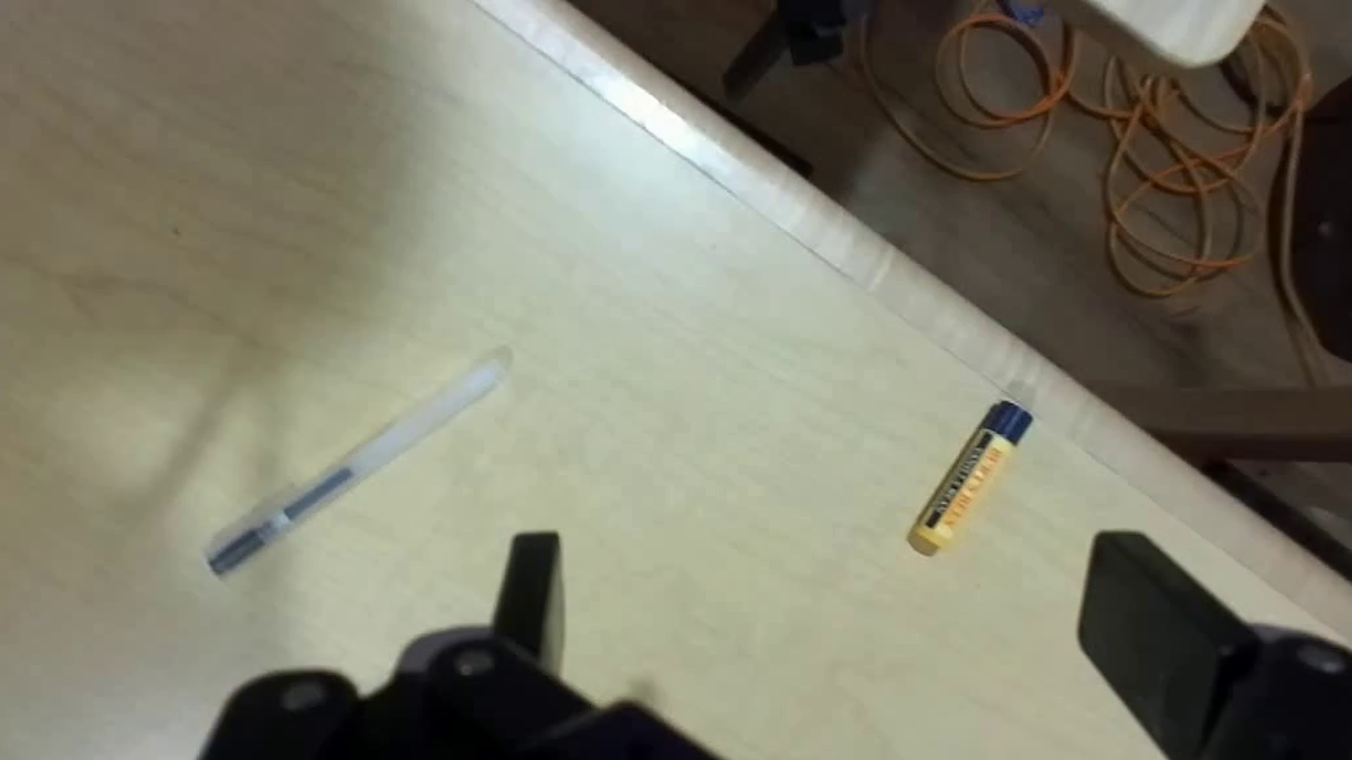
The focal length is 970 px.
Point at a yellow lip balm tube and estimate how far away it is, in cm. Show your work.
Location: (971, 478)
Endpoints: (921, 551), (1019, 404)
Apparent span = sqrt((1019 - 921)**2 + (551 - 404)**2) = 177 px
Physical span ~ 7.5 cm
Distance from the camera = focal length * physical span / apparent span = 970 * 7.5 / 177 = 41.1 cm
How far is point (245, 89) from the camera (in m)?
0.370
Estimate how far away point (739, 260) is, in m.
0.399
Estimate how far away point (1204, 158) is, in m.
1.262
